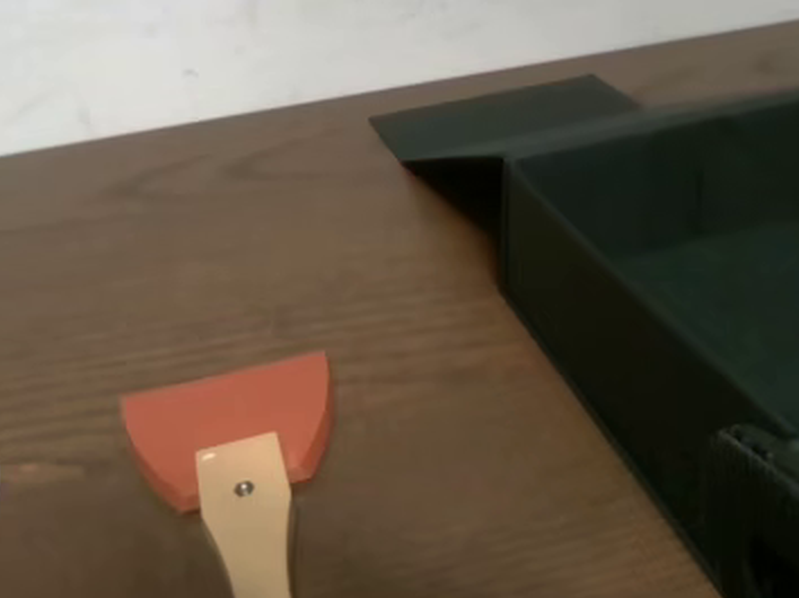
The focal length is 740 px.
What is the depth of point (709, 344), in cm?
33.8
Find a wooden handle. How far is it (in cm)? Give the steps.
Position in the image: (244, 495)
Edge pixels: (206, 526), (289, 520)
Size in pixels = √((289 - 206)² + (526 - 520)²) = 83 px
Physical size ≈ 3.0 cm
Depth = focal length · physical size / size in pixels = 740 · 3.0 / 83 = 26.7 cm
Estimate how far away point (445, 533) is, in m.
0.269
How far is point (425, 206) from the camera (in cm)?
46.8
